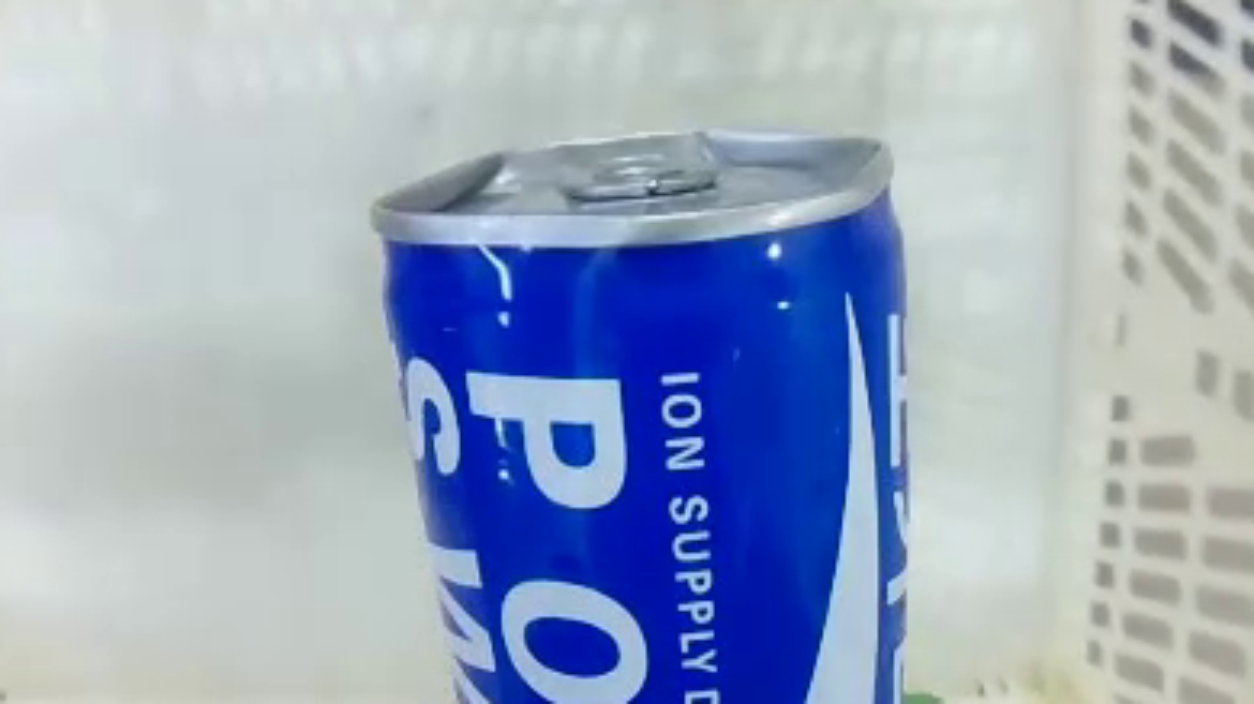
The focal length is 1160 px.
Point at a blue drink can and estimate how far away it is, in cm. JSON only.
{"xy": [647, 326], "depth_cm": 9.1}
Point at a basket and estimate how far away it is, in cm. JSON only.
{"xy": [33, 27], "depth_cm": 28.8}
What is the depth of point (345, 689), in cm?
35.0
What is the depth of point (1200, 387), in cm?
24.1
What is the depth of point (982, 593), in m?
0.336
